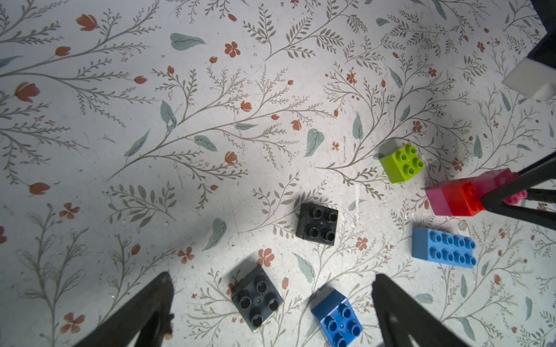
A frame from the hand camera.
Q1. How do the light blue brick at x=444, y=246 and the dark blue brick at x=336, y=318 compare, which is closer to the camera?
a. the dark blue brick
b. the light blue brick
A1. a.

Q2. Give an estimate of the overall length of the light blue brick at x=444, y=246.
a. 4 centimetres
b. 7 centimetres
A2. b.

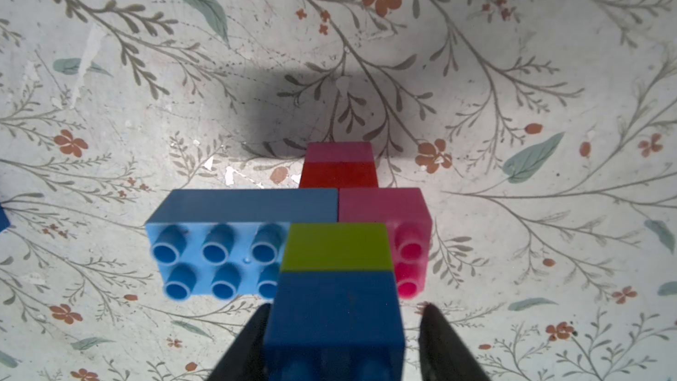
Q3. Give an estimate of the overall length of the lime green square brick at x=337, y=247.
a. 3 centimetres
b. 2 centimetres
c. 6 centimetres
A3. a.

